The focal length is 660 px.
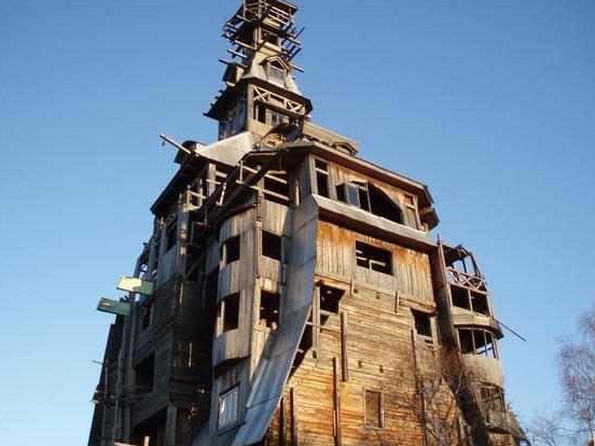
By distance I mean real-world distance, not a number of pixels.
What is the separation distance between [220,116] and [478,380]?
99.4ft

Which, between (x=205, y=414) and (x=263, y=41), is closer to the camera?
(x=205, y=414)

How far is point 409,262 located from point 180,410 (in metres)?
13.6

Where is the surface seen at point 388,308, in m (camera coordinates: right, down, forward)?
(4.32, 4.07, 31.26)

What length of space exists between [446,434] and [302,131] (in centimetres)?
1861

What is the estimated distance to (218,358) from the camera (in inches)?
1156

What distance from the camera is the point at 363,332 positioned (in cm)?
2969

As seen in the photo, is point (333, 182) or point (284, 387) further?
point (333, 182)

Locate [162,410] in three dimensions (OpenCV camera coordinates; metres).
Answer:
(-6.69, 9.30, 32.60)

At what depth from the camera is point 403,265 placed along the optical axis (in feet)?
110

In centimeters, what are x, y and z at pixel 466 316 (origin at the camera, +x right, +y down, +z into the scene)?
(904, 499, 3526)

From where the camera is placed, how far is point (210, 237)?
36861mm

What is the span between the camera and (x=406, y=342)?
30.9 m

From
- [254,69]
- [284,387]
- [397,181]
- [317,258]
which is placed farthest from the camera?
[254,69]

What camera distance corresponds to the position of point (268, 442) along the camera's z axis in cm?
2514

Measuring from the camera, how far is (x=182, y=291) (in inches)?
1395

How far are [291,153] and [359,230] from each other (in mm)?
5431

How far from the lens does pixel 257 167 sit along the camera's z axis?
35.0 metres

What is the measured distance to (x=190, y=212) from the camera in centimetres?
3890

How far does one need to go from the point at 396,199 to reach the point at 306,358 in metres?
12.1

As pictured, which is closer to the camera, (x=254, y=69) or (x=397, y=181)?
(x=397, y=181)

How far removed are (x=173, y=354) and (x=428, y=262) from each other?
46.2ft

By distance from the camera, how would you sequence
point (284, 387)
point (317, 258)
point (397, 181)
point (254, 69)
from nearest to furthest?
point (284, 387) < point (317, 258) < point (397, 181) < point (254, 69)
